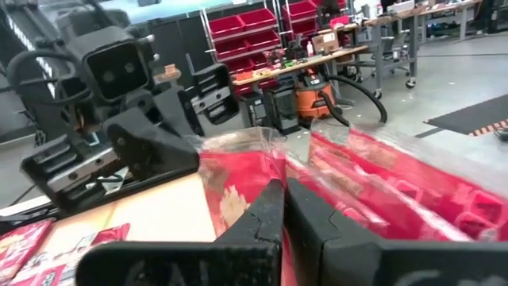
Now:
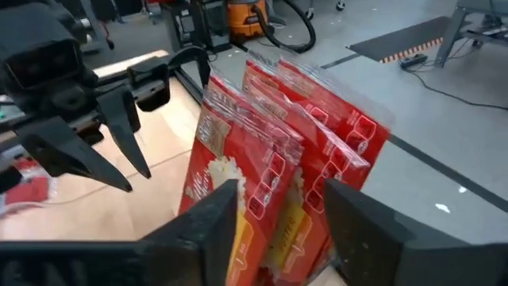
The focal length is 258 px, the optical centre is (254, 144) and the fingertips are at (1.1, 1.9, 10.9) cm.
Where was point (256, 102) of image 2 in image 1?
[322, 175]
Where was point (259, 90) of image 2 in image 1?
[325, 162]
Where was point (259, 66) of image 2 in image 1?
[325, 137]
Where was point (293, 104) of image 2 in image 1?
[369, 176]
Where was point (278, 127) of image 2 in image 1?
[351, 207]
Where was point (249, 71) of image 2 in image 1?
[314, 143]
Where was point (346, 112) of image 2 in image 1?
[449, 186]
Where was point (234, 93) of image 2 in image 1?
[297, 166]
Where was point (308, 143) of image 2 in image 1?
[395, 229]
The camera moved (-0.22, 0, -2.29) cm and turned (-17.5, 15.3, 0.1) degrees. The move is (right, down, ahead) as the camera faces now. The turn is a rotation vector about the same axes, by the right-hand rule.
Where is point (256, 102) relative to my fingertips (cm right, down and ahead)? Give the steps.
Match in image 1: (322, 175)
Lens distortion: small
Without the rotation = (322, 175) rotated by (17.5, -15.3, -0.1) degrees = (251, 95)
Disparity in y = 95 - 102 = -7 px, too small to triangulate
Depth: about 17.1 cm
Right of the camera = (x - centre x) * depth / focal length = (256 - 254) * 17.1 / 258 = 0.1 cm
Down from the camera = (y - centre y) * depth / focal length = (102 - 144) * 17.1 / 258 = -2.8 cm
From the fingertips = (right, down, depth) - fingertips = (0.1, -2.8, 17.1) - (1.1, 1.9, 10.9) = (-1.0, -4.7, 6.2) cm
Between the fingers? no
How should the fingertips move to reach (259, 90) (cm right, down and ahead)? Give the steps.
Match in image 1: (325, 162)
Lens distortion: small
Without the rotation = (325, 162) rotated by (17.5, -15.3, -0.1) degrees = (255, 82)
Disparity in y = 82 - 90 = -8 px, too small to triangulate
Depth: about 17.6 cm
Right of the camera = (x - centre x) * depth / focal length = (259 - 254) * 17.6 / 258 = 0.3 cm
Down from the camera = (y - centre y) * depth / focal length = (90 - 144) * 17.6 / 258 = -3.7 cm
From the fingertips = (right, down, depth) - fingertips = (0.3, -3.7, 17.6) - (1.1, 1.9, 10.9) = (-0.8, -5.6, 6.7) cm
Between the fingers? no
